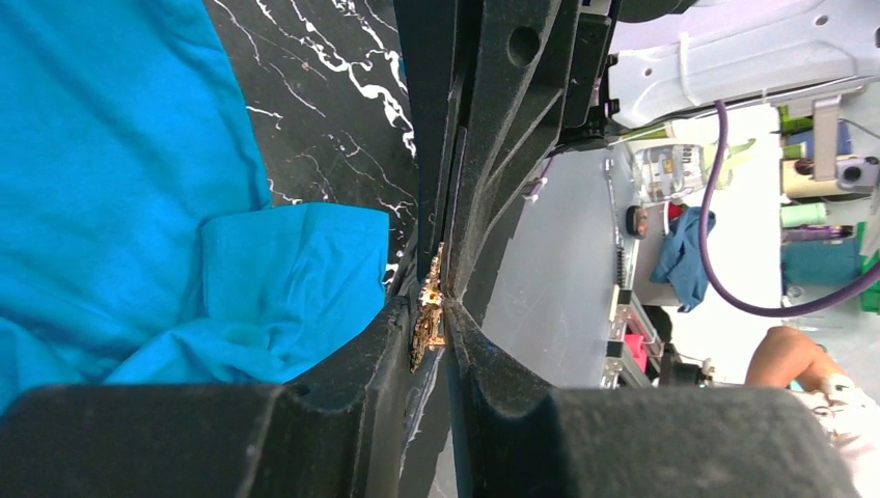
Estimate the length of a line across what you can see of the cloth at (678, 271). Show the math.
Actual size ~ 26.9 cm
Opposite edges: (673, 221), (682, 312)
Size in pixels = sqrt((682 - 673)**2 + (312 - 221)**2) = 91 px
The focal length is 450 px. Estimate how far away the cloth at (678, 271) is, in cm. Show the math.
Depth = focal length * actual size / size in pixels = 450 * 26.9 / 91 = 133.0 cm
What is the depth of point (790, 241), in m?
2.295
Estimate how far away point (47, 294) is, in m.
0.208
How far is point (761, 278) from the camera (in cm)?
216.0
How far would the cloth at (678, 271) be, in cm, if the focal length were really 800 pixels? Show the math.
Depth = focal length * actual size / size in pixels = 800 * 26.9 / 91 = 236.5 cm
